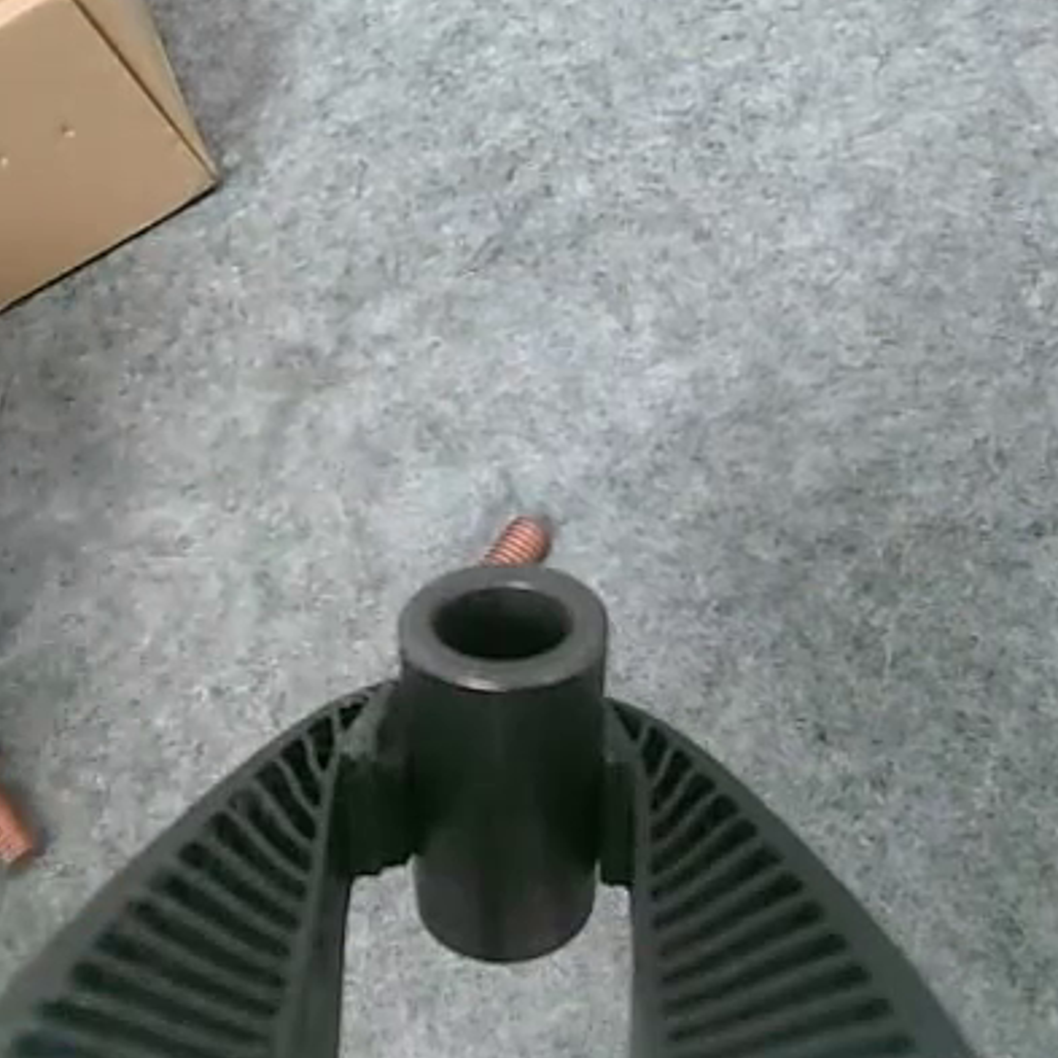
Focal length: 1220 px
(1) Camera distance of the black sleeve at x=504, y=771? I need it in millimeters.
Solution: It's 114mm away.
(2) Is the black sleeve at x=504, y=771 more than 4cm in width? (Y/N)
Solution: N
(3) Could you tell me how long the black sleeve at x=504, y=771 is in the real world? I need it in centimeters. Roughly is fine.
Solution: around 4cm
